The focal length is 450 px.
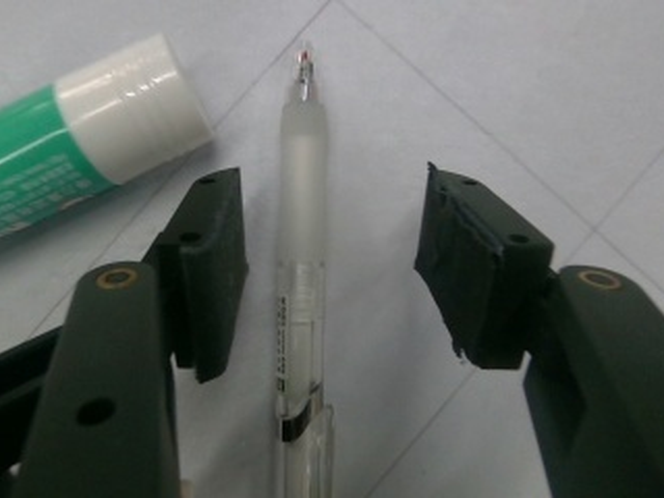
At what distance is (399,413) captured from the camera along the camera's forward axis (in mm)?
119

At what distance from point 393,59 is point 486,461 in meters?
0.11

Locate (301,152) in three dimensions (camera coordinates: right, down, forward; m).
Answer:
(-0.008, -0.025, 0.116)

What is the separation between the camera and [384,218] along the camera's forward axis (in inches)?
4.69

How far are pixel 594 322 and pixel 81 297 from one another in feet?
0.25

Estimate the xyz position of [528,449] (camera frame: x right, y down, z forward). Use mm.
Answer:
(52, 53, 122)

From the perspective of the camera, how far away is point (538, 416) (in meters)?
0.08

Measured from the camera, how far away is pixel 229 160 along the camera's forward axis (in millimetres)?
115

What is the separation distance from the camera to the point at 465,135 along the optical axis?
0.12m

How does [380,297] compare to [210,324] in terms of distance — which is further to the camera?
[380,297]

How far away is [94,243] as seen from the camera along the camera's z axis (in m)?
0.11

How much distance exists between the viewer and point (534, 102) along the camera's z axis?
0.401 ft

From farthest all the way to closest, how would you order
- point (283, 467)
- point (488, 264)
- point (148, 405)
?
point (283, 467), point (488, 264), point (148, 405)

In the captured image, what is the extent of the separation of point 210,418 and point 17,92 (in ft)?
0.32

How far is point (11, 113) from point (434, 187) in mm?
90

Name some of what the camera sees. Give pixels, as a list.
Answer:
- clear mechanical pencil [299,258]

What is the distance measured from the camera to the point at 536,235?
78 millimetres

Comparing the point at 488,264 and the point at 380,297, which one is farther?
the point at 380,297
